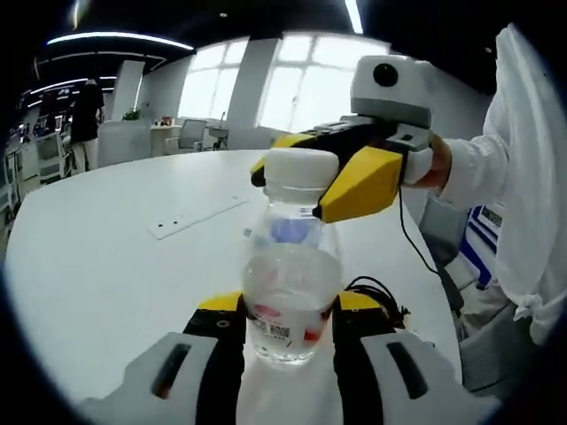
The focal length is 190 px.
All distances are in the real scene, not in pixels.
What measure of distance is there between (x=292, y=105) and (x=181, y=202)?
2511 millimetres

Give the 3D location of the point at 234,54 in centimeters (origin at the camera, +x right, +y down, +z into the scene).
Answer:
(-102.8, -294.7, 248.5)

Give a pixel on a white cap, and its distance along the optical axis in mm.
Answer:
(301,164), 70 mm

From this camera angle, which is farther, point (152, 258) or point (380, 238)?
point (380, 238)

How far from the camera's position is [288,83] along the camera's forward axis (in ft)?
7.59

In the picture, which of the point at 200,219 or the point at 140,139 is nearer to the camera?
the point at 200,219

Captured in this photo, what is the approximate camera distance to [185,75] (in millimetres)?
3019

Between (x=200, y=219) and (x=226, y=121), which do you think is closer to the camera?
(x=200, y=219)

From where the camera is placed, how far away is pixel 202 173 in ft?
2.04

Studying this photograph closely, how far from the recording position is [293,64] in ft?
7.16

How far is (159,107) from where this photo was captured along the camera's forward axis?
3.58 metres

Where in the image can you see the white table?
[106,266]

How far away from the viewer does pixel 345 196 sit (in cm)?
7.0

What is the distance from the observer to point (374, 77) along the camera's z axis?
117 millimetres

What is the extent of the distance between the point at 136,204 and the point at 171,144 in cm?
273.6

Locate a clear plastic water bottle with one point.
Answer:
(292, 266)

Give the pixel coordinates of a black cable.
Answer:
(376, 290)

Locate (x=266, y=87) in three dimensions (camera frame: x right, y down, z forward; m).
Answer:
(-0.354, -1.929, 2.444)

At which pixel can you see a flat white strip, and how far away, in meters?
(200, 214), 0.380 meters

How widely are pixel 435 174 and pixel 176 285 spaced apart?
34.2cm

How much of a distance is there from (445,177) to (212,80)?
13.358 ft

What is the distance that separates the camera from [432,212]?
0.94m
